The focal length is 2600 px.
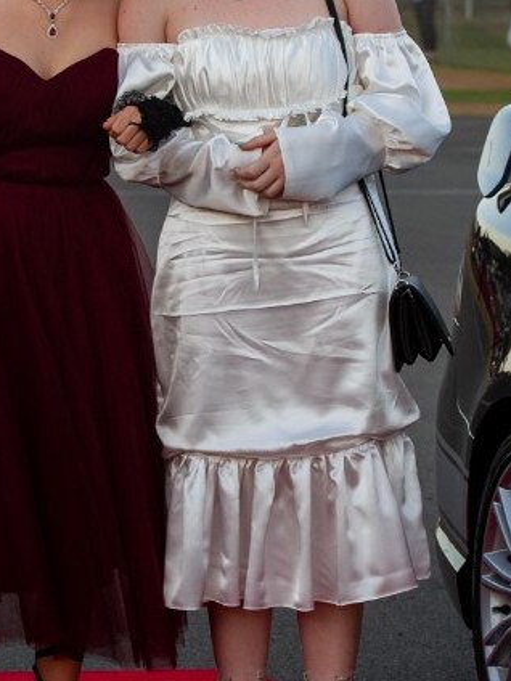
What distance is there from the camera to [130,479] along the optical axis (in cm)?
494

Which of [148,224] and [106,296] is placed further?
[148,224]

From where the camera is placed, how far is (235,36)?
16.0 ft

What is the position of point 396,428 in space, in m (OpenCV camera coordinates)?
(0.27, 0.17, 4.99)

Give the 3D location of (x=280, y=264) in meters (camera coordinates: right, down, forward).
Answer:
(0.05, -0.14, 4.92)

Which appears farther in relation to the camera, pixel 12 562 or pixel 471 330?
pixel 471 330

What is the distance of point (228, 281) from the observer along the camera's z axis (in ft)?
16.2

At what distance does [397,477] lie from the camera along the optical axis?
503 centimetres

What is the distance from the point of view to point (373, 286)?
195 inches

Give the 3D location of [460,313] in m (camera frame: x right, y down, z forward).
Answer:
(0.48, -0.06, 6.10)

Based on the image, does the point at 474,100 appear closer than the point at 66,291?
No

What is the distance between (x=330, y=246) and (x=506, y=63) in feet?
93.9

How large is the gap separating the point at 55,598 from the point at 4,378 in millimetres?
429

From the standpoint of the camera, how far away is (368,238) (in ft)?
16.3

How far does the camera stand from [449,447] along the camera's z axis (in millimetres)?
6086

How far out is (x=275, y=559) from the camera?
16.2ft

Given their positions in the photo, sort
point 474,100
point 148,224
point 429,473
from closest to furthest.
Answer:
point 429,473, point 148,224, point 474,100

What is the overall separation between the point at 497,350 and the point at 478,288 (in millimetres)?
290

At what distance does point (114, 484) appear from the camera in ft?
16.2

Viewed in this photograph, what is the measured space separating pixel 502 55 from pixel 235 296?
2873 centimetres

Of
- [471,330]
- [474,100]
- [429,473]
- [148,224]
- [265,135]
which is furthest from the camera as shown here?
[474,100]

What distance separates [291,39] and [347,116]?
18cm

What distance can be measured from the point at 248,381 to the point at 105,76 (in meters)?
0.64
